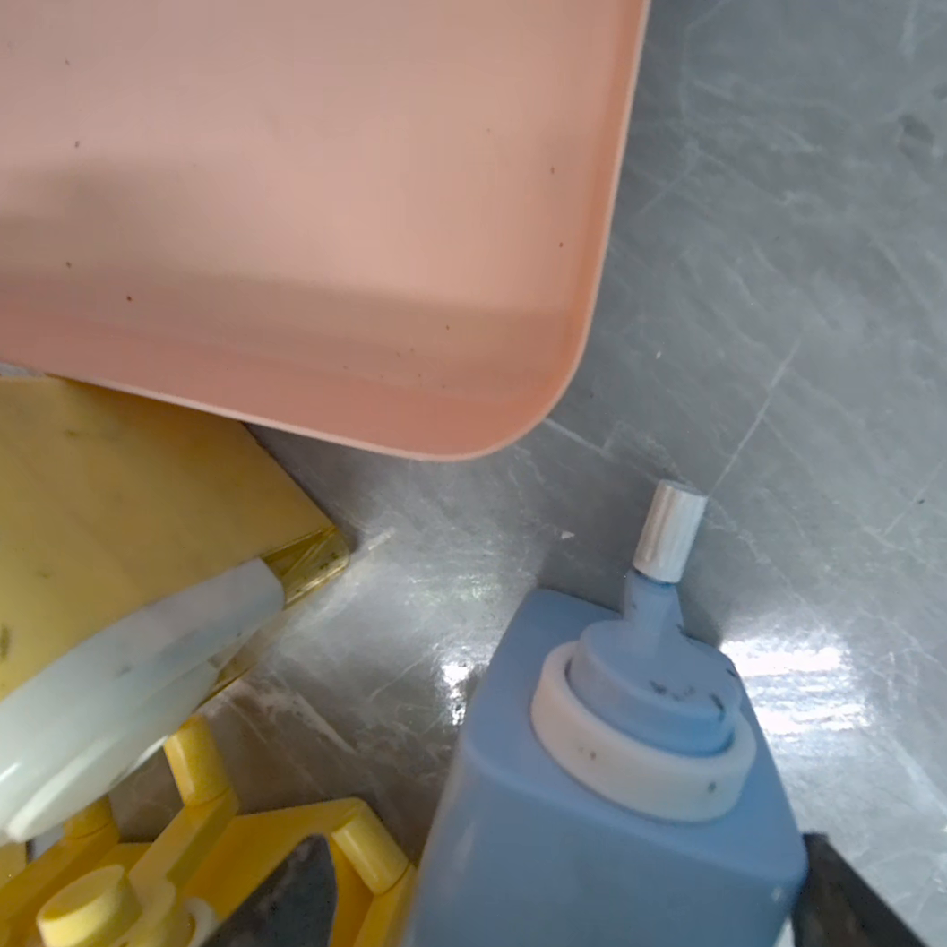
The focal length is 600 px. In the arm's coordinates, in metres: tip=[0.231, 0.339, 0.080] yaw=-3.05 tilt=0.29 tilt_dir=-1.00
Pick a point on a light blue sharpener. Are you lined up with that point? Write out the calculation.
Light blue sharpener: pixel (595, 911)
Where the gripper would land: (566, 869)
Gap right in the image ≈ 0.005 m
Gap up in the image ≈ 0.005 m (as if seen from straight overhead; perspective puts the point's pixel below the landing spot)
Image right, in the arm's axes = (cos(yaw), sin(yaw)) = (cos(-3.05), sin(-3.05)) = (-0.996, -0.091)
Image up, in the arm's axes = (-sin(yaw), cos(yaw)) = (0.091, -0.996)
Move = gap right × image right + gap up × image up = 0.005 × (-0.996, -0.091) + 0.005 × (0.091, -0.996) = (-0.005, -0.005) m
Goal = tip + move = (0.231, 0.339) + (-0.005, -0.005) = (0.226, 0.334) m
Length of the move = √((-0.005)² + (-0.005)²) = 0.007 m
Lined up (within 0.02 m)? 0.007 < 0.02, so yes
